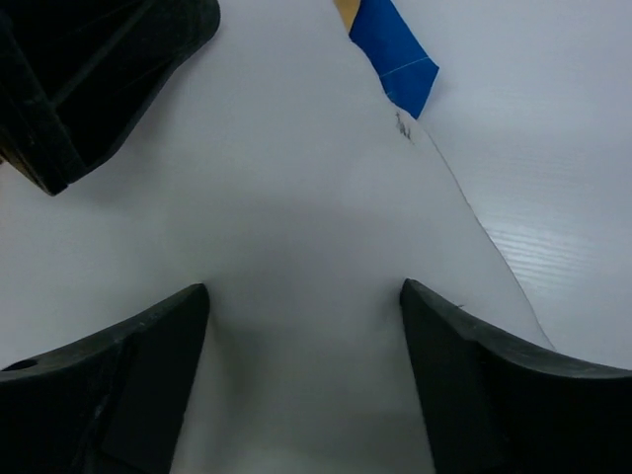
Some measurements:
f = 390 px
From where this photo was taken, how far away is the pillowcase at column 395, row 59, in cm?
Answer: 27.0
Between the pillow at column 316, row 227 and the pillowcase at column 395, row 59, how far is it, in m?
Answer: 0.177
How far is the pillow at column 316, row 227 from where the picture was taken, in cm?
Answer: 15.2
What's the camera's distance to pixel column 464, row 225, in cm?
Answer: 16.3
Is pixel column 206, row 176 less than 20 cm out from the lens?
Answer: Yep
